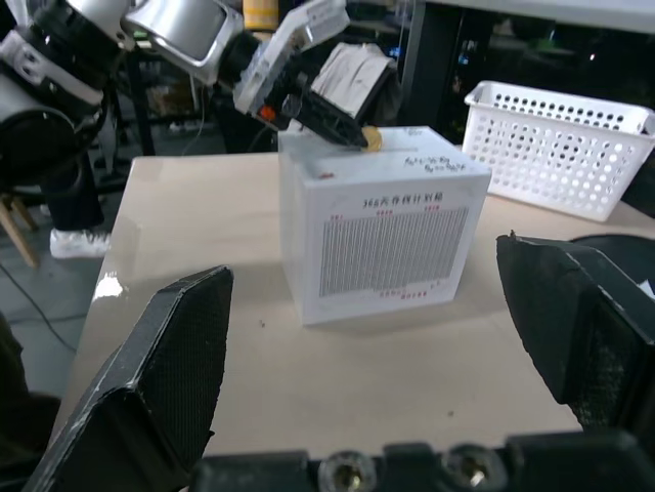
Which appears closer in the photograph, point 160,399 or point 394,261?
point 160,399

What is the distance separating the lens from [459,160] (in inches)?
15.12

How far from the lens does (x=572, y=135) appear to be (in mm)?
541

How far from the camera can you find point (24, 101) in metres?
0.287

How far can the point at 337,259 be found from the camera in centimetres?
37.3

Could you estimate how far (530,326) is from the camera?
0.278 ft

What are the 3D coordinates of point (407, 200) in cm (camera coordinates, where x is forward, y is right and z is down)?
(36.2, 7.5, -4.1)

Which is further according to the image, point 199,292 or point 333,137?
point 333,137

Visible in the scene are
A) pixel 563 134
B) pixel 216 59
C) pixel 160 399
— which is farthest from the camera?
pixel 563 134

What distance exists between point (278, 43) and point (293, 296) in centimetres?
23.4

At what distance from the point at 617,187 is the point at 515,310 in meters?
0.597

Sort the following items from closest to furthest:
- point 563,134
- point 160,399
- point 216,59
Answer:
point 160,399 < point 216,59 < point 563,134

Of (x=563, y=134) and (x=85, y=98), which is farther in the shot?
(x=563, y=134)

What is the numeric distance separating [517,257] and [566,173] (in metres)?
0.565

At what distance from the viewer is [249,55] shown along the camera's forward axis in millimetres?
330

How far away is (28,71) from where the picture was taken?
0.954 ft

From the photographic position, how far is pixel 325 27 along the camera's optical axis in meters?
0.339

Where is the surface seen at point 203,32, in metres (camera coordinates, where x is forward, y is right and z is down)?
(0.310, -0.094, -0.166)

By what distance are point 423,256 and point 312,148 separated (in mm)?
150

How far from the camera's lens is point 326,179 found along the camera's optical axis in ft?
1.098

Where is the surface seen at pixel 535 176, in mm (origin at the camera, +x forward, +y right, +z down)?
(579, 305, -100)

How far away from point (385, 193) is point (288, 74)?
0.130 metres

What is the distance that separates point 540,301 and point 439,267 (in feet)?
1.108
